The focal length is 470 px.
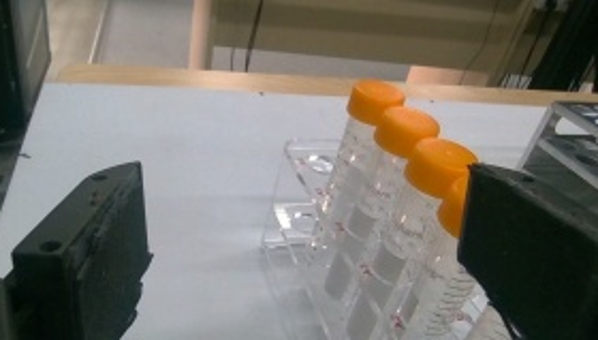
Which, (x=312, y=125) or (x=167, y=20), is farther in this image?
(x=167, y=20)

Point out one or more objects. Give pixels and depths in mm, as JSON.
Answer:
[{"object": "tubes", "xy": [400, 195], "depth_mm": 159}]

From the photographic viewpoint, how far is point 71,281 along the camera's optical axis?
2.48 inches

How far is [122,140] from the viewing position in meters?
0.34

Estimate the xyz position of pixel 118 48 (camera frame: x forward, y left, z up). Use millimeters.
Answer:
(2370, 947, 638)

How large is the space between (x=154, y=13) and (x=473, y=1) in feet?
6.79

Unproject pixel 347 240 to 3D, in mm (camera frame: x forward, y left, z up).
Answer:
(189, -19, -29)

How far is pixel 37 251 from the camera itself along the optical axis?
62mm

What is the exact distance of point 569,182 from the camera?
0.37m

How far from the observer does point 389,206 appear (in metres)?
0.18

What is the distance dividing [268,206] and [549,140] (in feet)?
0.77

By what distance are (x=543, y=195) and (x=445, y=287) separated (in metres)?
0.07

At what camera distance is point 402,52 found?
5.781ft

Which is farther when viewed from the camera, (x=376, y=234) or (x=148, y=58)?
(x=148, y=58)

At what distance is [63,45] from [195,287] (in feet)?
7.86

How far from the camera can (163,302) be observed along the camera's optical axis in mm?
226

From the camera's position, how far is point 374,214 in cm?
18.4

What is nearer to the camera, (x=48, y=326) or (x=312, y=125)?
(x=48, y=326)
